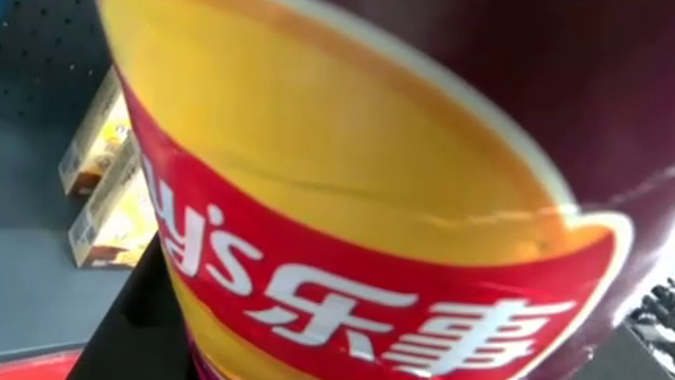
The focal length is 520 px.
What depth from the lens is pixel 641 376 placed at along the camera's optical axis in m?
0.08

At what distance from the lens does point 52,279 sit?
40.7cm

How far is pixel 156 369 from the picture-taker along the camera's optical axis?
7.6cm

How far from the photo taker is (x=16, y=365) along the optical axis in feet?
1.12

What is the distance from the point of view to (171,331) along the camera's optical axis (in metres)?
0.08

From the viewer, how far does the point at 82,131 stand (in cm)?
47.0

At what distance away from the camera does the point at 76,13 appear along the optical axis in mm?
455

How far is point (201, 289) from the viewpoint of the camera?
6.0cm

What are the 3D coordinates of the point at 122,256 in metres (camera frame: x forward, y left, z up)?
(0.442, 0.188, -0.057)

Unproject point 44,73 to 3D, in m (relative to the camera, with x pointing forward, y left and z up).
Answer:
(0.482, 0.282, 0.113)

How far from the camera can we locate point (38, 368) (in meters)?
0.35

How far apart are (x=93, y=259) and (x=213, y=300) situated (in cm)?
42.1

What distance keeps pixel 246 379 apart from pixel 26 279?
401 mm

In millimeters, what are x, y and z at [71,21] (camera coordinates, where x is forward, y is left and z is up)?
(458, 243, 154)
